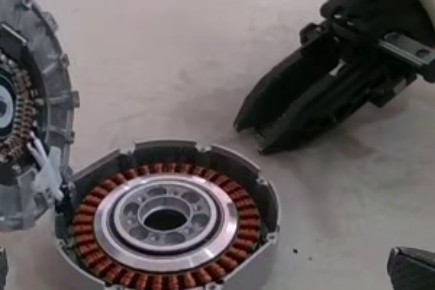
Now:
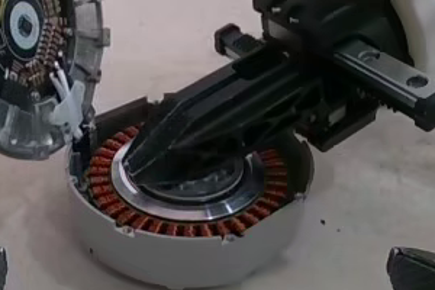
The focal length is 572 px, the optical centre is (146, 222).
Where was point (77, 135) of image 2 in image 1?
[58, 197]
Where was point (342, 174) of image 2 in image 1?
[310, 203]
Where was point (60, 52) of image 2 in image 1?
[34, 123]
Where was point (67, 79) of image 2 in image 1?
[43, 146]
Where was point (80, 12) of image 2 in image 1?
[49, 81]
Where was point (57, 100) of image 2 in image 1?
[37, 169]
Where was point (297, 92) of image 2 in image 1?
moved
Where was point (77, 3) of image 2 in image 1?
[45, 74]
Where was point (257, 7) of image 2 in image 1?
moved
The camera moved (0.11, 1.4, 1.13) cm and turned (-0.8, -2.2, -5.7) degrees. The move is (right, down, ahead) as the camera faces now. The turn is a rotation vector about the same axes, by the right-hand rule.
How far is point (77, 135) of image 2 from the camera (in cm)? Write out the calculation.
In image 1: (58, 197)
Lens distortion: small
Corrected for the turn = (58, 197) rotated by (0.8, 2.2, 5.7) degrees = (84, 182)
Disparity in y = 182 - 135 = 47 px
Pixels from centre = 182 - 222 = -40 px
Depth = (focal length * move down - pixels from centre * move ahead) / disparity = (572 * 1.4 - (-40) * 1.13) / 47 = (800.8 - (-45.2)) / 47 = 846 / 47 = 18.0 cm
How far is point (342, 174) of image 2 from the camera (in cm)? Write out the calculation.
In image 1: (310, 203)
Lens distortion: small
Corrected for the turn = (310, 203) rotated by (0.8, 2.2, 5.7) degrees = (336, 212)
Disparity in y = 212 - 174 = 38 px
Pixels from centre = 212 - 222 = -10 px
Depth = (focal length * move down - pixels from centre * move ahead) / disparity = (572 * 1.4 - (-10) * 1.13) / 38 = (800.8 - (-11.3)) / 38 = 812.1 / 38 = 21.4 cm
